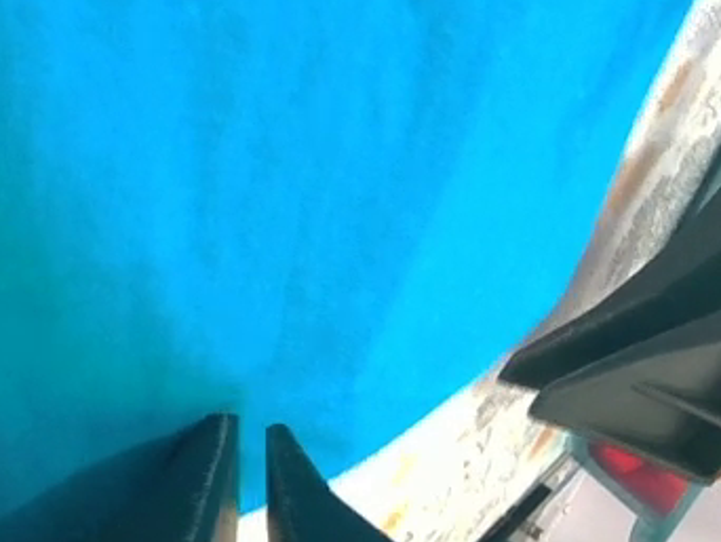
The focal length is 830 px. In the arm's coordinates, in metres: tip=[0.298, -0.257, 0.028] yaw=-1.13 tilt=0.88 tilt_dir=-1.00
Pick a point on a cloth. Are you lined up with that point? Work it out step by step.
Cloth: pixel (197, 117)
Spot straight below the gripper: (236, 428)
Offset right in the image: about -0.004 m
Offset up in the image: about 0.064 m
Image right, in the arm's axes = (cos(yaw), sin(yaw)) = (cos(-1.13), sin(-1.13)) = (0.427, -0.904)
Image up, in the arm's axes = (-sin(yaw), cos(yaw)) = (0.904, 0.427)
Move = offset right * image right + offset up * image up = -0.004 * (0.427, -0.904) + 0.064 * (0.904, 0.427) = (0.056, 0.031) m
Target = tip + move = (0.298, -0.257) + (0.056, 0.031) = (0.354, -0.226) m
Distance to move = sqrt(0.056^2 + 0.031^2) = 0.064 m
Lined up (within 0.02 m)? 0.064 >= 0.02, so no
